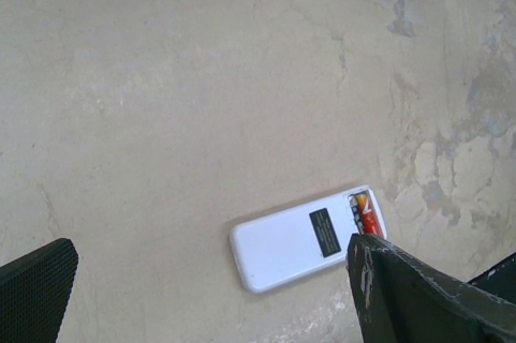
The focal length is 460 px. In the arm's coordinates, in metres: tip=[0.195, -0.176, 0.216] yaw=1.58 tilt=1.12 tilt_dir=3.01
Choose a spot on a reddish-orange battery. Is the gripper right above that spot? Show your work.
Reddish-orange battery: pixel (366, 208)
Where the gripper would land: (152, 267)
Offset right in the picture ~ 0.174 m
Offset up in the picture ~ 0.050 m
Picture right, in the arm's axes = (cos(yaw), sin(yaw)) = (cos(1.58), sin(1.58)) = (-0.009, 1.000)
Picture up, in the arm's axes = (-sin(yaw), cos(yaw)) = (-1.000, -0.009)
Move = offset right * picture right + offset up * picture up = 0.174 * (-0.009, 1.000) + 0.050 * (-1.000, -0.009) = (-0.052, 0.174) m
New position = tip + move = (0.195, -0.176) + (-0.052, 0.174) = (0.143, -0.002) m
Length of the move = sqrt((-0.052)**2 + 0.174**2) = 0.182 m
Lined up (within 0.02 m)? 0.182 >= 0.02, so no
